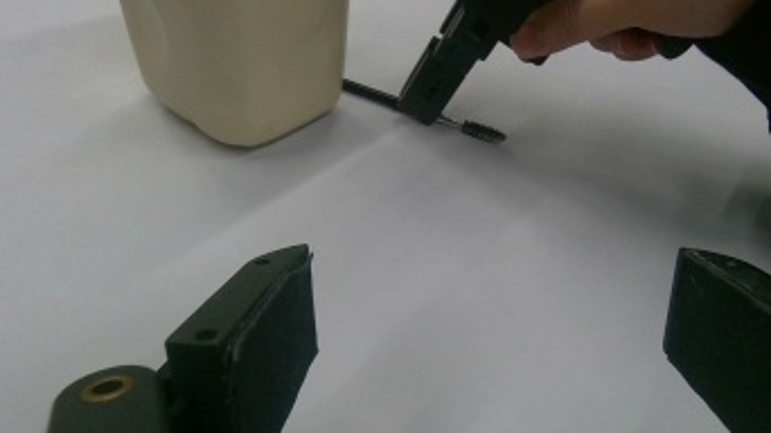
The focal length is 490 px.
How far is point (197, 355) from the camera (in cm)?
6.7
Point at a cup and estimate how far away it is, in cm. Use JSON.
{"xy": [240, 62], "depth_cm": 20.3}
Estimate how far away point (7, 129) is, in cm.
22.2
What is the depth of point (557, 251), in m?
0.245
